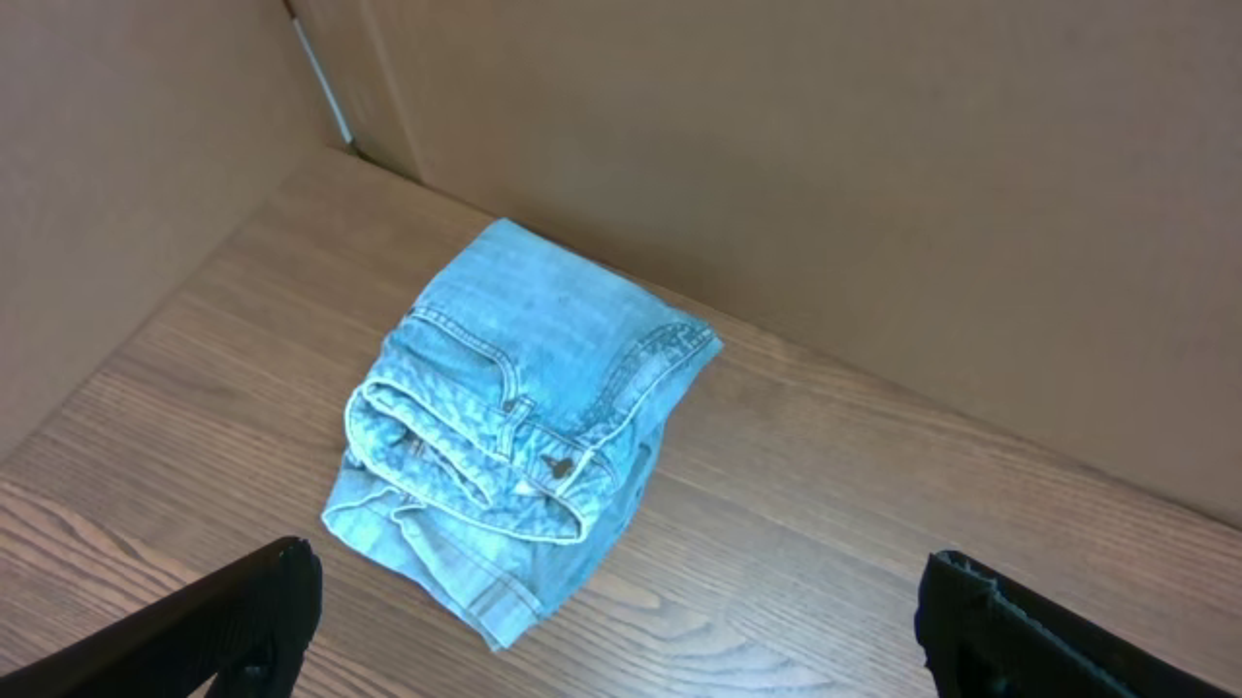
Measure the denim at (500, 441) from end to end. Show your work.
Real span ≈ 27.3 cm
Edge pixels: (418, 581), (601, 270)
Apparent span = sqrt((601 - 418)^2 + (581 - 270)^2) = 361 px
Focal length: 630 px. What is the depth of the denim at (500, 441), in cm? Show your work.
Depth = focal length * real span / apparent span = 630 * 27.3 / 361 = 47.6 cm
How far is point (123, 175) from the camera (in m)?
0.45
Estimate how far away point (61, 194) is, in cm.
42.0
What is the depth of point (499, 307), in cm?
49.7
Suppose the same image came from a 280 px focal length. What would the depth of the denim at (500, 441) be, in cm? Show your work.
Depth = focal length * real span / apparent span = 280 * 27.3 / 361 = 21.2 cm
